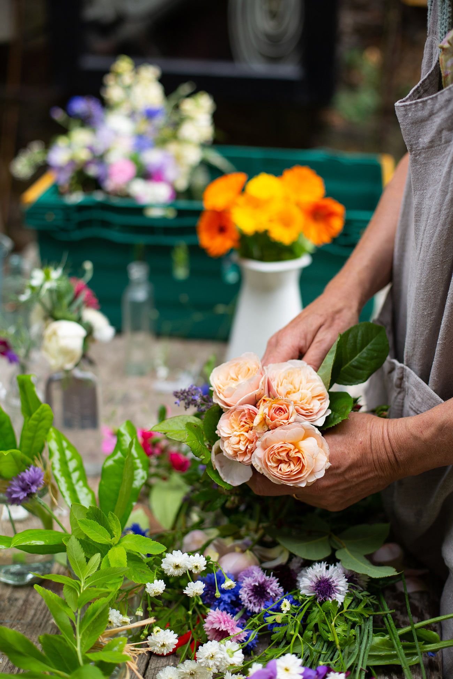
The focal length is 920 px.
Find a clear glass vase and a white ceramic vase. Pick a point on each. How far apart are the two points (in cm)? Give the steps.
Clear glass vase: pixel (78, 413), depth ≈ 117.6 cm
White ceramic vase: pixel (265, 303), depth ≈ 124.8 cm
Difference in the image plane ≈ 28.0 cm
Depth difference = 124.8 - 117.6 = 7.2 cm
Total distance = sqrt(difference in the image plane^2 + depth difference^2) = sqrt(28.0^2 + 7.2^2) = 28.9 cm
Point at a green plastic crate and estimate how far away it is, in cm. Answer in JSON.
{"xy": [163, 233], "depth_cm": 145.2}
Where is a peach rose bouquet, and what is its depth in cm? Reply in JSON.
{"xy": [275, 412], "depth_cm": 88.6}
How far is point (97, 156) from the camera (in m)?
1.533
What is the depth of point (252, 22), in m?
2.045
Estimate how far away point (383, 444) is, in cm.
89.8
